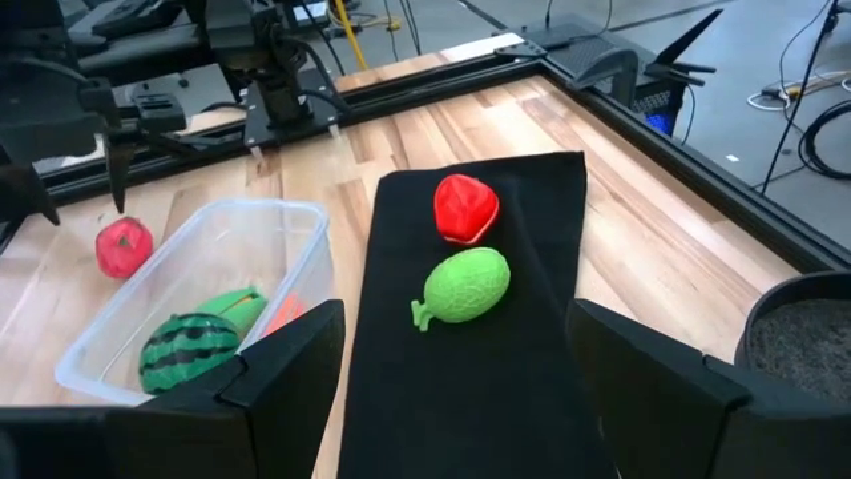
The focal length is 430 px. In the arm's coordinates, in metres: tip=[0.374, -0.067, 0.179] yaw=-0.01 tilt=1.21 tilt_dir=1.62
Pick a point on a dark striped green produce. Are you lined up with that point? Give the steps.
Dark striped green produce: pixel (193, 343)
Spot straight below the gripper: below the picture
Offset right in the picture ≈ -0.168 m
Offset up in the picture ≈ 0.083 m
Picture right, in the arm's axes = (cos(yaw), sin(yaw)) = (cos(-0.01), sin(-0.01)) = (1.000, -0.010)
Picture up, in the arm's axes = (-sin(yaw), cos(yaw)) = (0.010, 1.000)
Move = offset right × picture right + offset up × picture up = -0.168 × (1.000, -0.010) + 0.083 × (0.010, 1.000) = (-0.167, 0.085) m
Goal = tip + move = (0.374, -0.067) + (-0.167, 0.085) = (0.207, 0.018) m
Distance to move = √((-0.167)² + 0.085²) = 0.187 m
Lined up (within 0.02 m)? 0.187 ≥ 0.02, so no
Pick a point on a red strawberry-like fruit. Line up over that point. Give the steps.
Red strawberry-like fruit: pixel (466, 198)
Spot straight below the gripper: below the picture
Offset right in the picture ≈ 0.005 m
Offset up in the picture ≈ 0.235 m
Picture right, in the arm's axes = (cos(yaw), sin(yaw)) = (cos(-0.01), sin(-0.01)) = (1.000, -0.010)
Picture up, in the arm's axes = (-sin(yaw), cos(yaw)) = (0.010, 1.000)
Move = offset right × picture right + offset up × picture up = 0.005 × (1.000, -0.010) + 0.235 × (0.010, 1.000) = (0.007, 0.235) m
Goal = tip + move = (0.374, -0.067) + (0.007, 0.235) = (0.381, 0.168) m
Distance to move = √(0.007² + 0.235²) = 0.235 m
Lined up before the move (within 0.02 m)? 0.235 ≥ 0.02, so no
